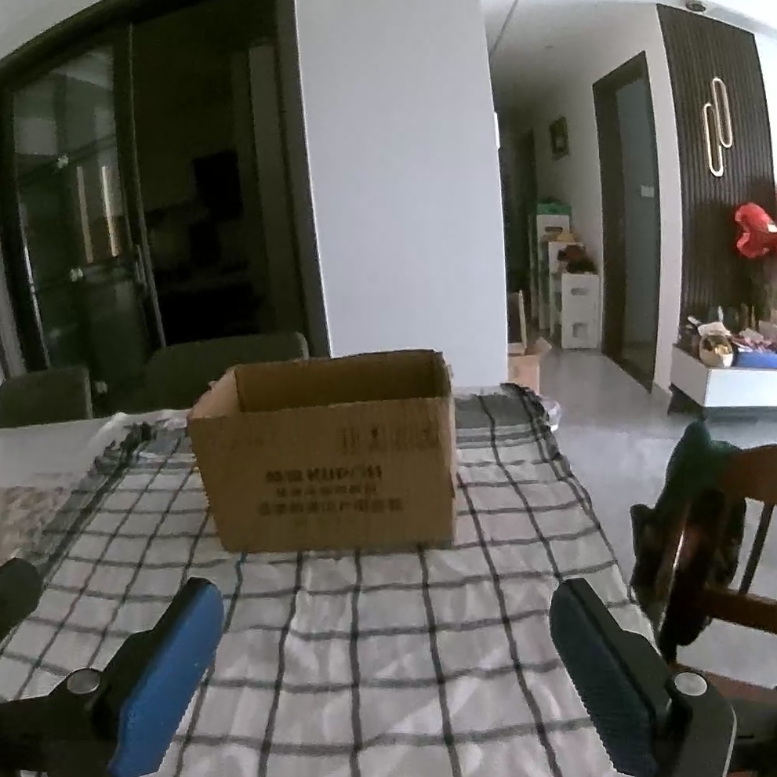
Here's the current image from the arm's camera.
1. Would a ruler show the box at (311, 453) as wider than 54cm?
no
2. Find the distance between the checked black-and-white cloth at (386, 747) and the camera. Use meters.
about 0.263m
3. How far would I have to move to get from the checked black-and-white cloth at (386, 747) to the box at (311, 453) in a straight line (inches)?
about 9.5in
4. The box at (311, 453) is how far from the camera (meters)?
about 0.406m
